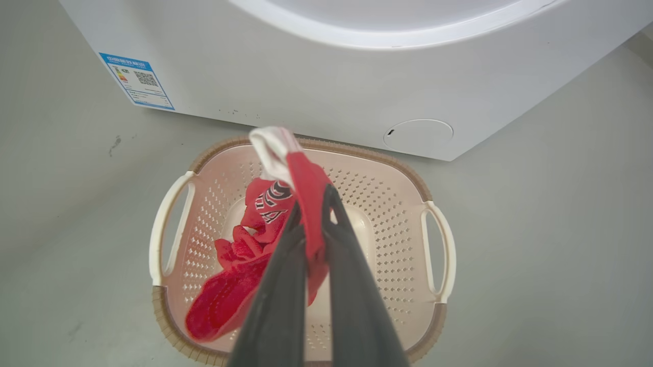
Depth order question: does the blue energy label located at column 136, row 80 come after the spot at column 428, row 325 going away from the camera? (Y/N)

Y

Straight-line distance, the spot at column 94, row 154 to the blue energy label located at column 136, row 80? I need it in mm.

The estimated distance from the blue energy label located at column 136, row 80 to the spot at column 94, row 154 is 164 millimeters.

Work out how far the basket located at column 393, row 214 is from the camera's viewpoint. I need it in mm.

Looking through the camera, the basket located at column 393, row 214 is about 380 millimeters away.

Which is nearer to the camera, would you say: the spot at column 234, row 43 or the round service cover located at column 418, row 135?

In the depth comparison of the spot at column 234, row 43 and the round service cover located at column 418, row 135, the closer one is the spot at column 234, row 43.

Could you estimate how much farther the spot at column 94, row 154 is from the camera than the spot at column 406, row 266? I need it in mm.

With the spot at column 406, row 266 set to zero depth, the spot at column 94, row 154 sits at 90 millimeters.

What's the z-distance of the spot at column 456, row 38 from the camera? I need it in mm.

The image puts the spot at column 456, row 38 at a depth of 273 millimeters.

